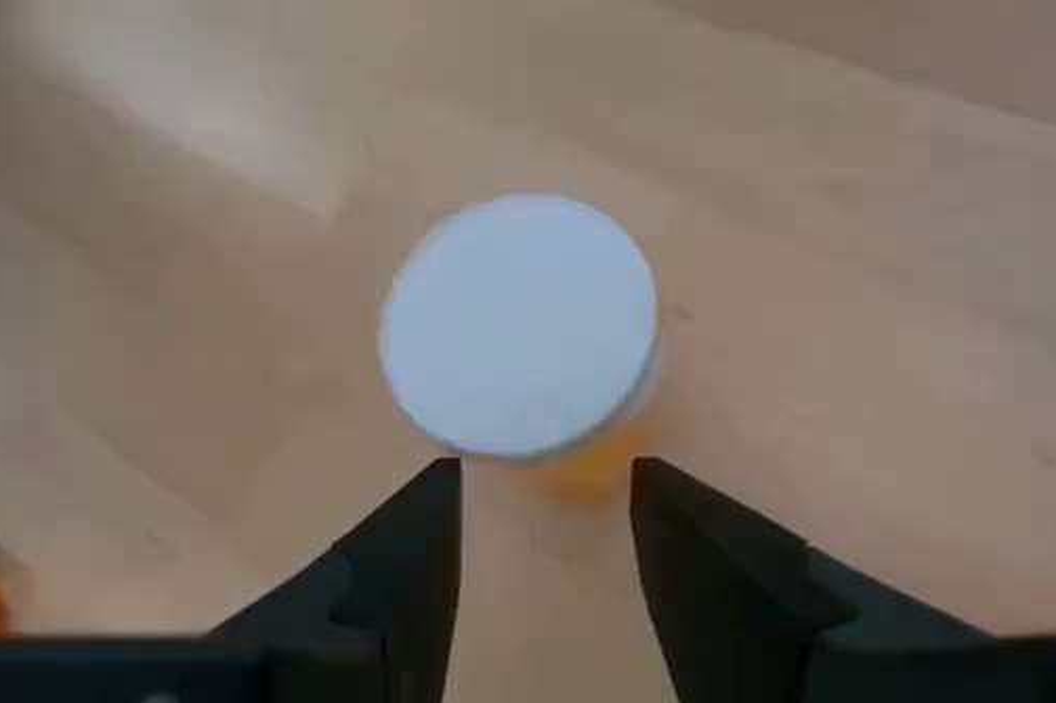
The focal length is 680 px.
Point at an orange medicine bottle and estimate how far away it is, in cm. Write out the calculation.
Position in the image: (521, 328)
Edge pixels: (381, 327), (656, 327)
Size in pixels = 656 - 381 = 275 px
Actual size ≈ 4.4 cm
Distance from the camera = focal length · actual size / size in pixels = 680 · 4.4 / 275 = 10.9 cm
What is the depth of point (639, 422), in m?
0.16
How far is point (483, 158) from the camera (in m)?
0.19
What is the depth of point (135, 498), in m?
0.20
